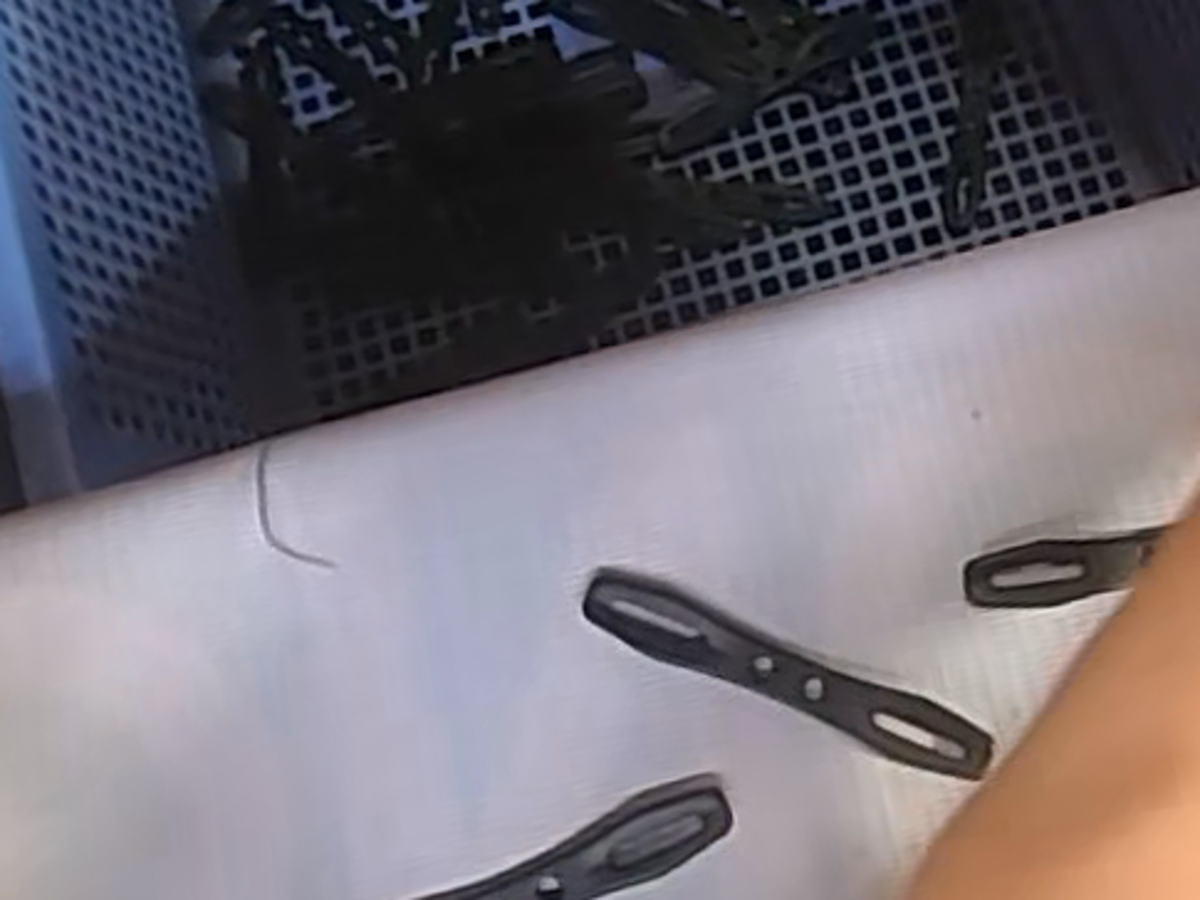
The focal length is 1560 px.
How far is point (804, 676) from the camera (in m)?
0.25
